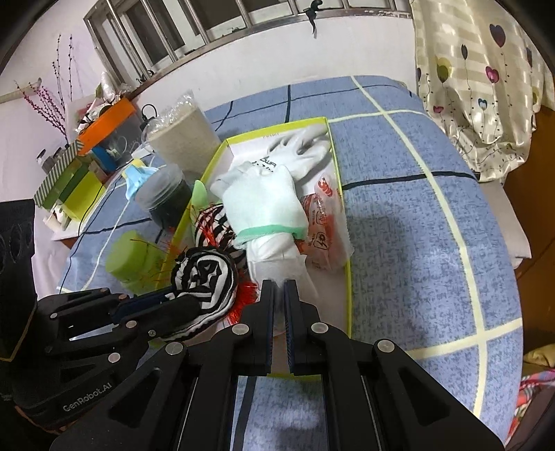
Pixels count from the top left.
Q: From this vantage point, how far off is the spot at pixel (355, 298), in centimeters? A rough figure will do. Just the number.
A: 14
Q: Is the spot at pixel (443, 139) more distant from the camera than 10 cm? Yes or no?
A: yes
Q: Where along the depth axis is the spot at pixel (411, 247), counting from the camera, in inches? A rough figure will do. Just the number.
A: 6
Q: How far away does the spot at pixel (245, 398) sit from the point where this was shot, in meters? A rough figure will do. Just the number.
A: 0.11
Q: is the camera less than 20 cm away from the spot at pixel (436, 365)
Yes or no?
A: yes
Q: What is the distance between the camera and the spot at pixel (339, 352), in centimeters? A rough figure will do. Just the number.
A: 6
